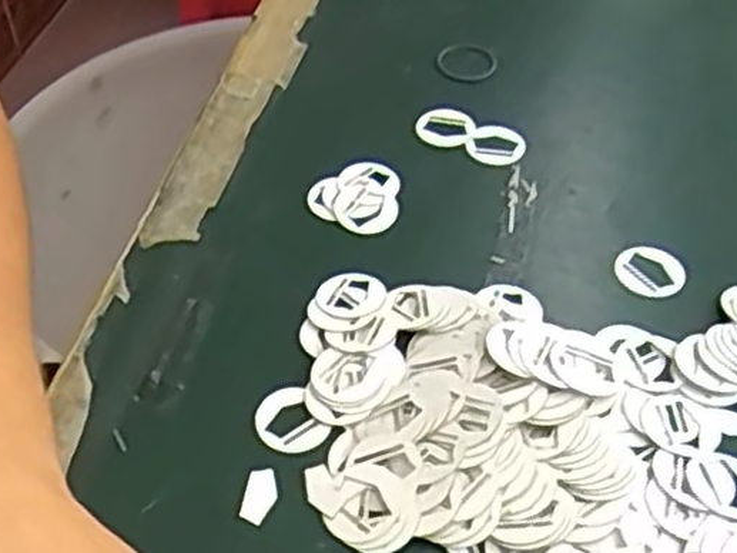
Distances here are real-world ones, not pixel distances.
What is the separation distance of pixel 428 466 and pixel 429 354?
0.110 feet

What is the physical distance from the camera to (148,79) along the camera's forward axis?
84.4 cm

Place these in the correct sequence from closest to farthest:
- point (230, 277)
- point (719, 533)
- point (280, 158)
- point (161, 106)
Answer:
point (719, 533)
point (230, 277)
point (280, 158)
point (161, 106)

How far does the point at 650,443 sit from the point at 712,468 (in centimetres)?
1.4

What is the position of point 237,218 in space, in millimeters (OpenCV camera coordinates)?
(-38, -17, 274)

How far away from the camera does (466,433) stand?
21.6 cm

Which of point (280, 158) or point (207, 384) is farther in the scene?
point (280, 158)

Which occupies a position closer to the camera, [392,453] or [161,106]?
[392,453]

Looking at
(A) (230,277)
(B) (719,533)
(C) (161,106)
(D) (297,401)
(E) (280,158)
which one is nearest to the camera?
(B) (719,533)

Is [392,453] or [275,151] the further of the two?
[275,151]

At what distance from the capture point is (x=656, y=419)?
229 millimetres

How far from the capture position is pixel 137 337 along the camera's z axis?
245mm

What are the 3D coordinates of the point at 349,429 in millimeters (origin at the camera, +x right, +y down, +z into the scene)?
(-4, 36, 225)

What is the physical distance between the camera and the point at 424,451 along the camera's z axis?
21.4cm

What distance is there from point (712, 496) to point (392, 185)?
122mm

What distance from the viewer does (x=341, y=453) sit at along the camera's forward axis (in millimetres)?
221

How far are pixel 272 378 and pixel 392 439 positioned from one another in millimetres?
36

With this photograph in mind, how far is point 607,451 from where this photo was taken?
0.217 meters

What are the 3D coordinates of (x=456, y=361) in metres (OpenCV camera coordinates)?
(0.021, 0.020, 0.231)

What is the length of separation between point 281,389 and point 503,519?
0.202ft

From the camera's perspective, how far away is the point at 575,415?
22.3 cm

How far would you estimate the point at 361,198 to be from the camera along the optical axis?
0.279 m

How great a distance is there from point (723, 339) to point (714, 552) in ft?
0.198
